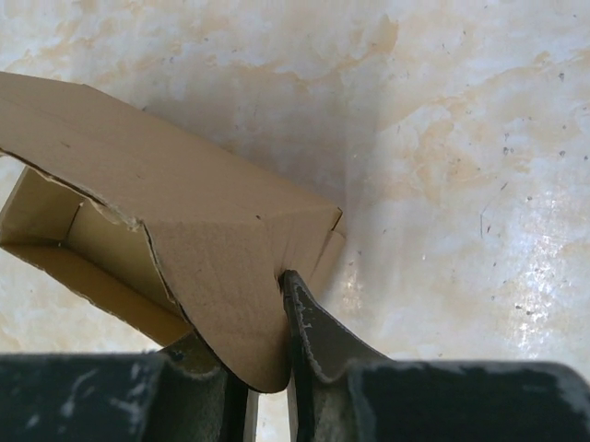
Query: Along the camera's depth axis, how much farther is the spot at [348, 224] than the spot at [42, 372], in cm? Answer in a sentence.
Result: The spot at [348, 224] is farther by 20.2 cm.
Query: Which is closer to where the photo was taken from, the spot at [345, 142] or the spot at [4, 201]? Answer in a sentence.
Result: The spot at [345, 142] is closest.
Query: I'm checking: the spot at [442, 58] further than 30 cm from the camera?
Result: no
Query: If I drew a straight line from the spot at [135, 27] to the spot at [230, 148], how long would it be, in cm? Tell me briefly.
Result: Straight line: 11.3 cm.
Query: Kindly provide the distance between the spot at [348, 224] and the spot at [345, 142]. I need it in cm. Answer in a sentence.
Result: That's roughly 4.7 cm.
